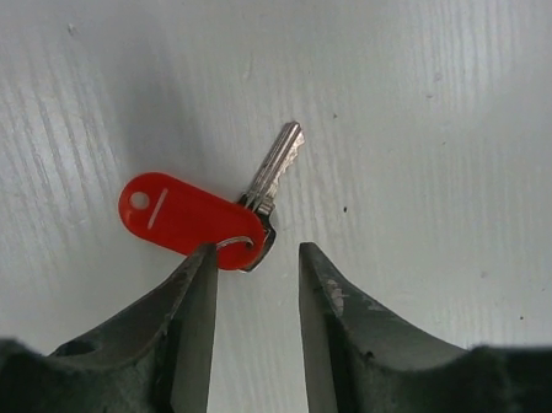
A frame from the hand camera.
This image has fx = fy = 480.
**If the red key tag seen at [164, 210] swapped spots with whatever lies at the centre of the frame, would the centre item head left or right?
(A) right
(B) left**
B

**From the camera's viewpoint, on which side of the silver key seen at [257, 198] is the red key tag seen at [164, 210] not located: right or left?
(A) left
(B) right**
B

